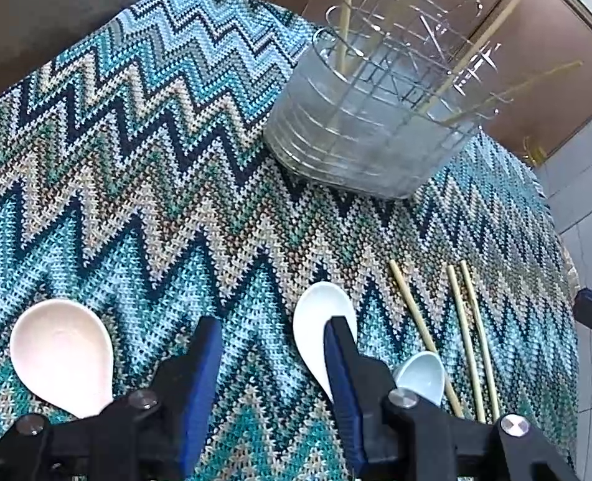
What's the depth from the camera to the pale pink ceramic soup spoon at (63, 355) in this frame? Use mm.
about 145 mm
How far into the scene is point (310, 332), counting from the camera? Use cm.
about 21.1 cm
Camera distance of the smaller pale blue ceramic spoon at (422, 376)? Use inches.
about 8.7 in
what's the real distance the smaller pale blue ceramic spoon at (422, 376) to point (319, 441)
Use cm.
about 7.6 cm
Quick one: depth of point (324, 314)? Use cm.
about 21.8 cm
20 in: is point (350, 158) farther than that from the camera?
no
